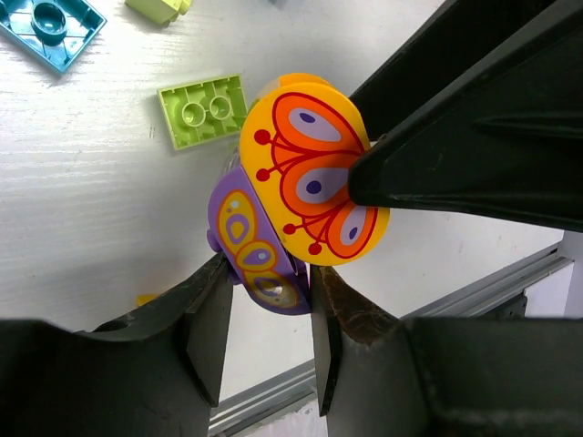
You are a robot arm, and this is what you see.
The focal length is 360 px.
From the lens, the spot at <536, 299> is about 0.583 m away.
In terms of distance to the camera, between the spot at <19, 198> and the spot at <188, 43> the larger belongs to the spot at <188, 43>.
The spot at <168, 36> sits 0.195 m from the camera.
